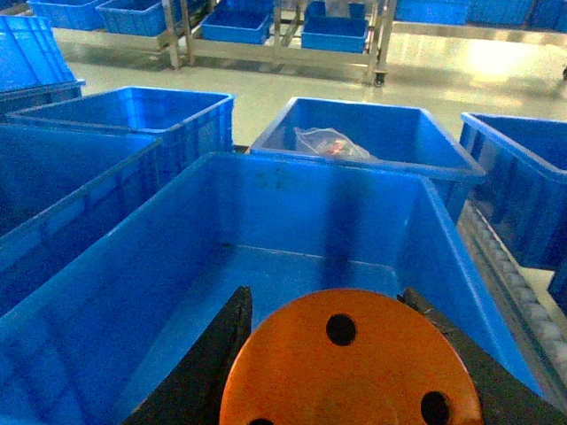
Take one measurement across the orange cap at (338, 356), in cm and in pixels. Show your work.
Actual size: about 4.4 cm
Edge pixels: (236, 356), (459, 356)
Size in the image = 459 - 236 = 223 px
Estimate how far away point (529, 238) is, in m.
0.59
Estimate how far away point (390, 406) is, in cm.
5.7
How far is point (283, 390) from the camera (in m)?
0.06
